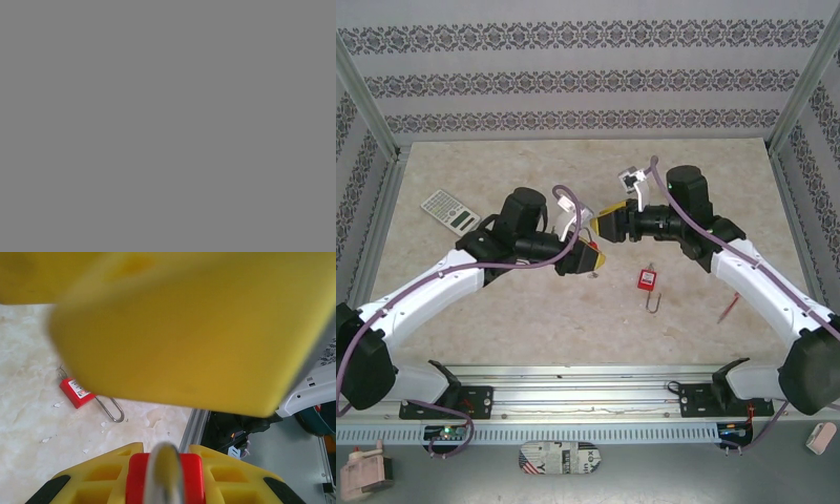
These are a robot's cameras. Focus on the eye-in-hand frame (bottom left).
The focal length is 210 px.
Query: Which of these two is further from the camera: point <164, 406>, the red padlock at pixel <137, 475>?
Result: point <164, 406>
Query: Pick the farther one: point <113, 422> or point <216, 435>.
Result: point <216, 435>
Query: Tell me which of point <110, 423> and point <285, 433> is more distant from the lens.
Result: point <285, 433>
